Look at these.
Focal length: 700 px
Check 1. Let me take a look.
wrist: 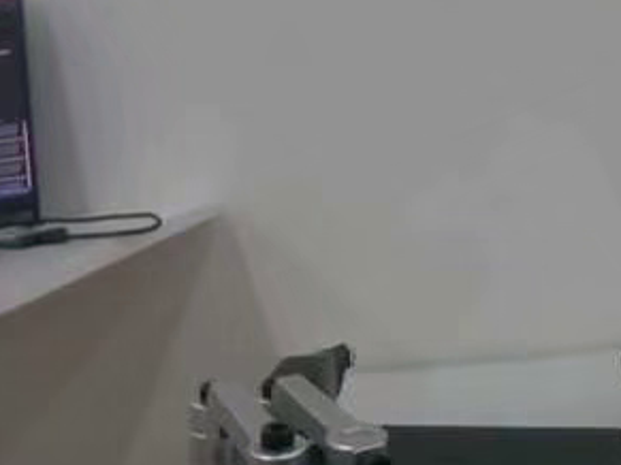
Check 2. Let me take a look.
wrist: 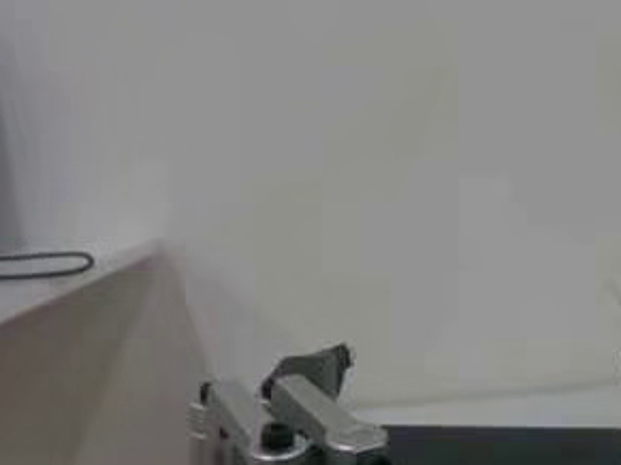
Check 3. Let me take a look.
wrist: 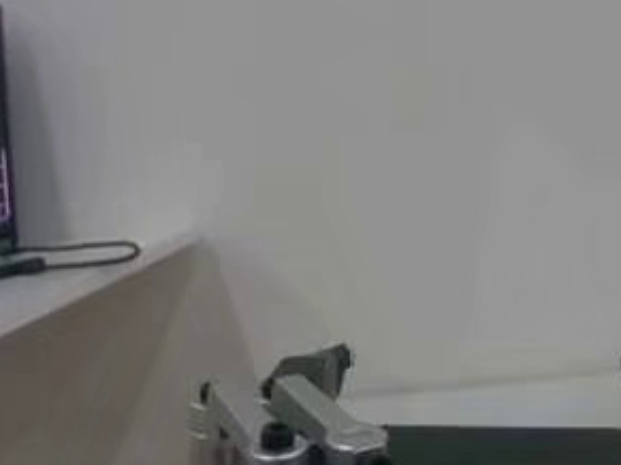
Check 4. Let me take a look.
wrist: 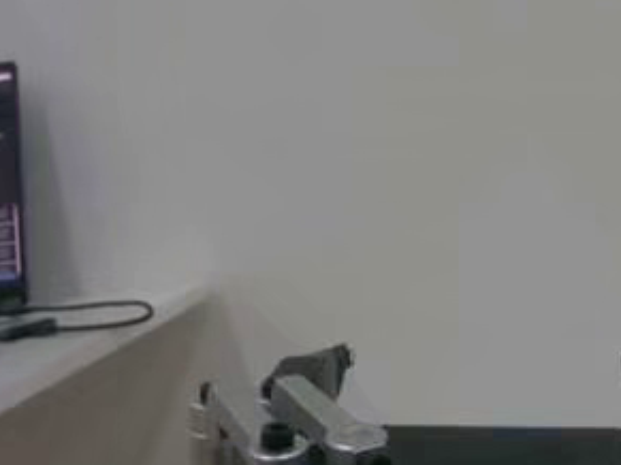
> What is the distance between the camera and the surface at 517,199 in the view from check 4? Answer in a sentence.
The distance between the lens and the surface at 517,199 in the view from check 4 is 69 cm.
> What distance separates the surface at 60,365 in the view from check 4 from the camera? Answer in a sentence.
From where the picture was taken, the surface at 60,365 in the view from check 4 is about 56 cm away.
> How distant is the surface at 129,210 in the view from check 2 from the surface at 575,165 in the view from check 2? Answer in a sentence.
In the real scene, the surface at 575,165 in the view from check 2 and the surface at 129,210 in the view from check 2 are separated by 48 cm, point to point.
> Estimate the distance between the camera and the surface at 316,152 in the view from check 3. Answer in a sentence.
The range from the camera to the surface at 316,152 in the view from check 3 is 76 cm.
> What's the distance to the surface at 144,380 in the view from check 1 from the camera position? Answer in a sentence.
The distance between the camera and the surface at 144,380 in the view from check 1 comes out to 88 cm.
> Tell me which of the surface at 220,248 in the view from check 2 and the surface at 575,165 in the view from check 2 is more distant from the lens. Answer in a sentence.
Between the surface at 575,165 in the view from check 2 and the surface at 220,248 in the view from check 2, the one that lies farther from the camera is the surface at 220,248 in the view from check 2.
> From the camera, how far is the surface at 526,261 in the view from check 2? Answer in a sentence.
The surface at 526,261 in the view from check 2 lies at roughly 70 cm from the camera.
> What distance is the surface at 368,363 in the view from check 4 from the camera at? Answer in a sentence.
Seen from the camera, the surface at 368,363 in the view from check 4 lies at a depth of 76 cm.
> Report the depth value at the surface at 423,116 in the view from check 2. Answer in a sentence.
In camera coordinates, the surface at 423,116 in the view from check 2 has a depth of 71 cm.
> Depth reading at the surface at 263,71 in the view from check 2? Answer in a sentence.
The estimated depth of the surface at 263,71 in the view from check 2 from the camera is 75 cm.
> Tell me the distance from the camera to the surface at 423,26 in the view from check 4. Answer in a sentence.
The range from the camera to the surface at 423,26 in the view from check 4 is 70 cm.
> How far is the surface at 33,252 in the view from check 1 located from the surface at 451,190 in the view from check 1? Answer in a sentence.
A string stretched from the surface at 33,252 in the view from check 1 to the surface at 451,190 in the view from check 1 would measure 38 cm.
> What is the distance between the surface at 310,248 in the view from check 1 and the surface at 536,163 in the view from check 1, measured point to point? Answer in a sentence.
The surface at 310,248 in the view from check 1 and the surface at 536,163 in the view from check 1 sit about 26 cm from each other.
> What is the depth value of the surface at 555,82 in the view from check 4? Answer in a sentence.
The surface at 555,82 in the view from check 4 has a depth from the camera of 67 cm.
